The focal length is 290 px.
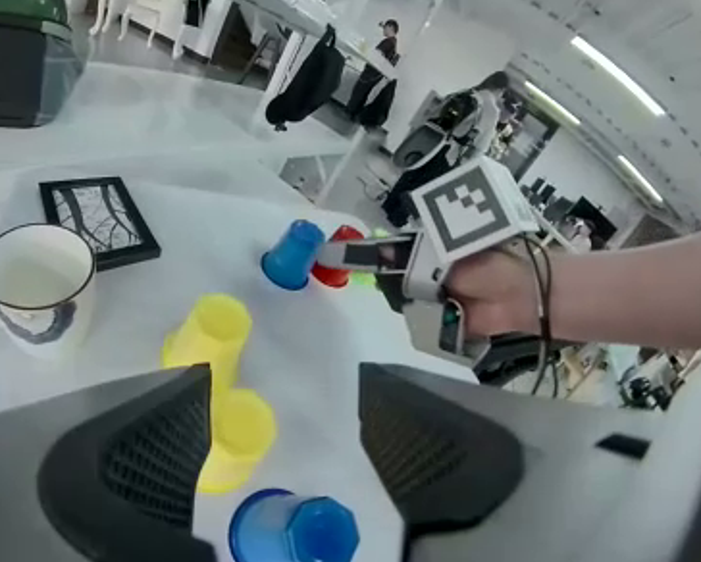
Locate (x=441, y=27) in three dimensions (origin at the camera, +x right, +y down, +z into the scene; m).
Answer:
(1.651, -3.788, 3.479)

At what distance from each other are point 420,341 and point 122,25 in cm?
420.4

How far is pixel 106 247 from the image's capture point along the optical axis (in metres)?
0.240

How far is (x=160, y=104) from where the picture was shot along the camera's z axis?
0.548 meters

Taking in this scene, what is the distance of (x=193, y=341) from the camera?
0.195 m

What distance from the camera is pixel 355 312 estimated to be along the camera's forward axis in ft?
1.402

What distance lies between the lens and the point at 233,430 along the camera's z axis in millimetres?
163

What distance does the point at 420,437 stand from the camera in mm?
93

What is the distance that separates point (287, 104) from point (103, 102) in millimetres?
451

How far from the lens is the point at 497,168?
21.5 centimetres

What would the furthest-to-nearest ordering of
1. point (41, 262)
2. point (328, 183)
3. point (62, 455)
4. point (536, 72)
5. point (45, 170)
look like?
1. point (536, 72)
2. point (328, 183)
3. point (45, 170)
4. point (41, 262)
5. point (62, 455)

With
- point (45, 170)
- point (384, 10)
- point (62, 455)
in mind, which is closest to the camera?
point (62, 455)

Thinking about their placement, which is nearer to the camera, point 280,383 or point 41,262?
point 41,262

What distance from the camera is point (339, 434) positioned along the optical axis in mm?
290

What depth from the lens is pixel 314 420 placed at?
28.3cm

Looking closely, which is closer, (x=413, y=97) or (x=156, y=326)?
(x=156, y=326)

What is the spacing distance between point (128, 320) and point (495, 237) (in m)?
0.319

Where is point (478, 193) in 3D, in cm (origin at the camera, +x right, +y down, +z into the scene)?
(9.7, -6.2, 20.8)

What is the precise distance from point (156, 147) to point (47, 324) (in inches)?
17.82

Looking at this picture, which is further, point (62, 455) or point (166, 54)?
point (166, 54)

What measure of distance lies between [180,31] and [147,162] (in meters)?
3.449

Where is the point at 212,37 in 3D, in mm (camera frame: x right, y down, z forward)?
(-1520, -2859, 2378)

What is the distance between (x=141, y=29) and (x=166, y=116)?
3663mm
